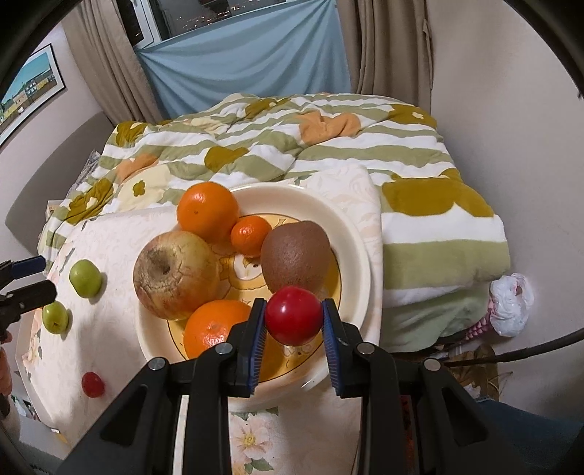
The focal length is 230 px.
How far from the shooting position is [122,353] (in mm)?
170

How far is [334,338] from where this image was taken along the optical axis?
0.08 metres

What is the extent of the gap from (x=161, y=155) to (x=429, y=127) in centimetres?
106.8

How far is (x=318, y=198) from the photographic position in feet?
0.62

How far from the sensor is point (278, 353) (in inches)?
5.85

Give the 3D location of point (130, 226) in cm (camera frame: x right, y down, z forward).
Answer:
(-25.8, -3.7, 28.8)

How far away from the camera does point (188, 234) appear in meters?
0.16

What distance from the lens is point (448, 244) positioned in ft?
0.96

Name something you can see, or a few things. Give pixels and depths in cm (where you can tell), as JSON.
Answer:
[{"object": "blue sheet", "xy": [248, 55]}, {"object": "apple", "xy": [175, 274], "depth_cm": 13.9}, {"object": "cream plate", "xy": [350, 234], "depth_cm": 16.3}, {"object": "white plastic bag", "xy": [509, 303]}, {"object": "kiwi", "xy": [296, 254], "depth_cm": 15.1}, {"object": "small red fruit", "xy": [294, 316], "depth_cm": 10.0}]

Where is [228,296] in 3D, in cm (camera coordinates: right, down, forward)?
(-5.5, 4.0, 18.5)

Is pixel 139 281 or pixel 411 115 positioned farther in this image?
pixel 411 115

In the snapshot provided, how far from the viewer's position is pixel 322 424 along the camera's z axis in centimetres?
11.5

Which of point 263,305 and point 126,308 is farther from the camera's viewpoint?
point 126,308

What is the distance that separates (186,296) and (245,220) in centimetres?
8.2

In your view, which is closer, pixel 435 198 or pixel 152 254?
pixel 152 254

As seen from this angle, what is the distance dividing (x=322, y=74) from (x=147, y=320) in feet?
4.71

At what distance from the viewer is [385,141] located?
58.4 cm

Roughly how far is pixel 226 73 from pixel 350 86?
2.529ft
